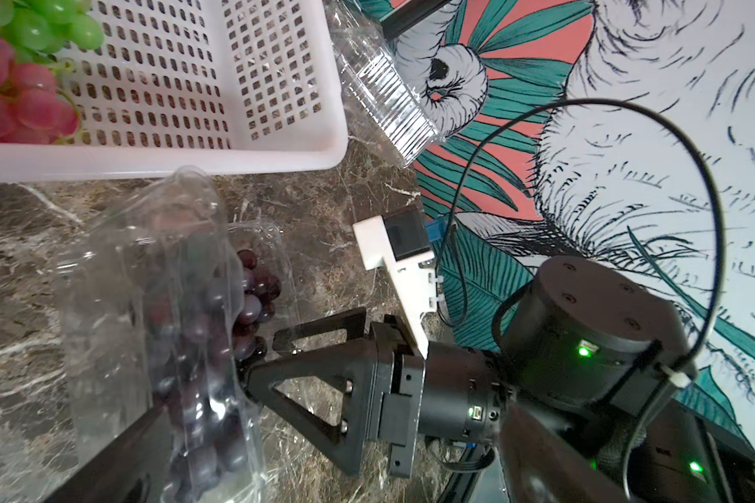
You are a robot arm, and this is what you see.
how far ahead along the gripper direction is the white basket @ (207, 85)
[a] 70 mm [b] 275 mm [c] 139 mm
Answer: [b] 275 mm
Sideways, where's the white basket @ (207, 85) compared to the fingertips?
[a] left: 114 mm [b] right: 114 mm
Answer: [a] left: 114 mm
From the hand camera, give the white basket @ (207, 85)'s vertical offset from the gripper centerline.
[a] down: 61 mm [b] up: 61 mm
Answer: [b] up: 61 mm
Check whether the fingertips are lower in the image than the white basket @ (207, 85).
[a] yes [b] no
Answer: [a] yes
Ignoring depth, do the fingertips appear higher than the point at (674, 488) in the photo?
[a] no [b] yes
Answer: [b] yes
